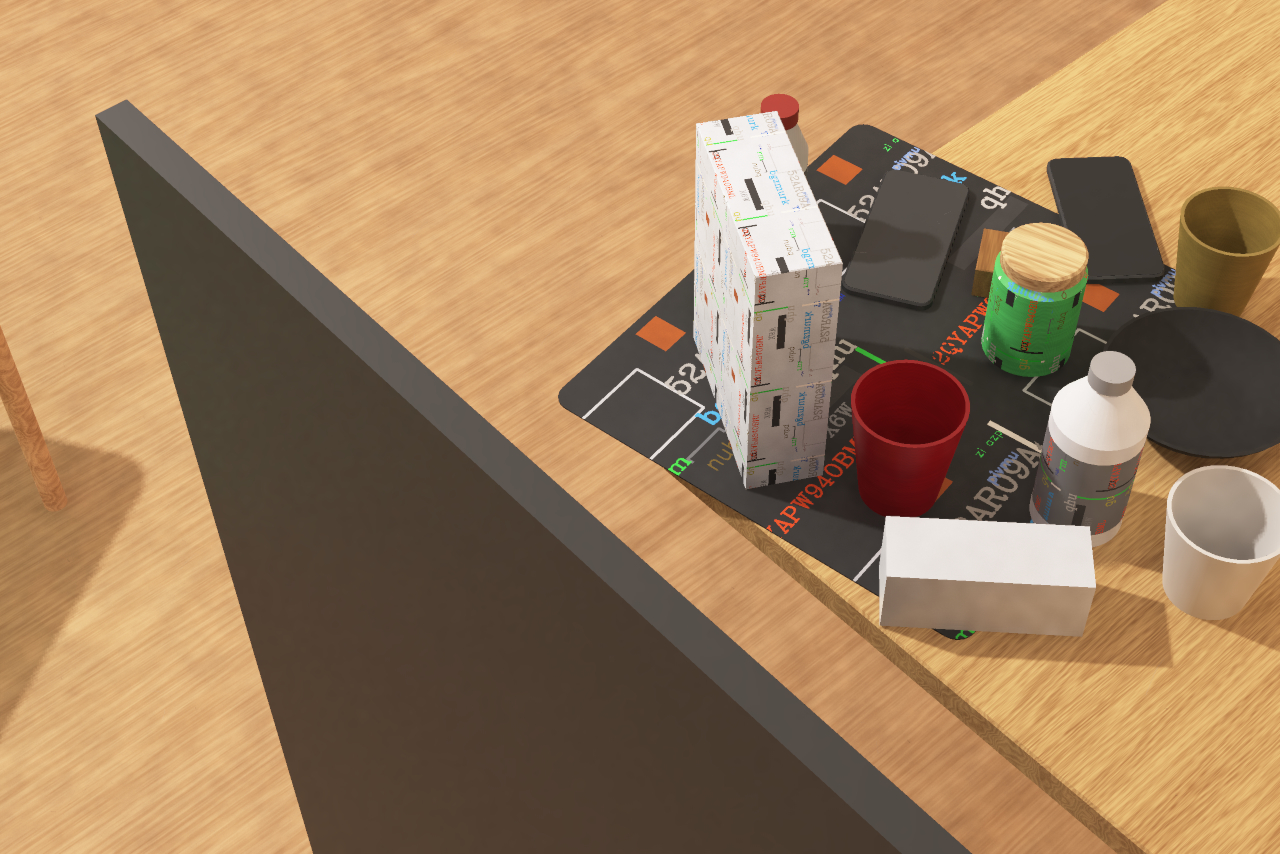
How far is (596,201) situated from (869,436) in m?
1.387

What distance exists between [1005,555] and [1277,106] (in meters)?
0.639

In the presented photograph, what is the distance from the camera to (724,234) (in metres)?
1.302

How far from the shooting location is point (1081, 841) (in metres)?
1.964

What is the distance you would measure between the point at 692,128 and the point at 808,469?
1.427 m

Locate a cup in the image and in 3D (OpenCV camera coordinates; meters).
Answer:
(906, 418), at (0.197, -0.006, 1.379)

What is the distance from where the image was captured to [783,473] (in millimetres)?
1388

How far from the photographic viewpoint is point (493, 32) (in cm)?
289.6

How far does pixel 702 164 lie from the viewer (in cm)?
133.5

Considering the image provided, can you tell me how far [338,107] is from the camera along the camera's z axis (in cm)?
278.0

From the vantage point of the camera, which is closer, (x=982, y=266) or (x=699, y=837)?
(x=699, y=837)

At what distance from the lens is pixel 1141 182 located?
1615mm

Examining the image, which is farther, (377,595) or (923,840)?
(377,595)

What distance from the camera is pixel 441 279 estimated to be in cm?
253.5

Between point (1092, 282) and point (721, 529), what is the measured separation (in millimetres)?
804

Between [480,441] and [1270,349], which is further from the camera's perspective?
[1270,349]

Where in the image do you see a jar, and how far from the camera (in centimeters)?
(1035,299), 139.5 centimeters

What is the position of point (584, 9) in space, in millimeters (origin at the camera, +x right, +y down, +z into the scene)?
(-87, -655, 2932)

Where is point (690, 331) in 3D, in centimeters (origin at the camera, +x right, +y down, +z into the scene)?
(4.1, -7.7, 150.2)
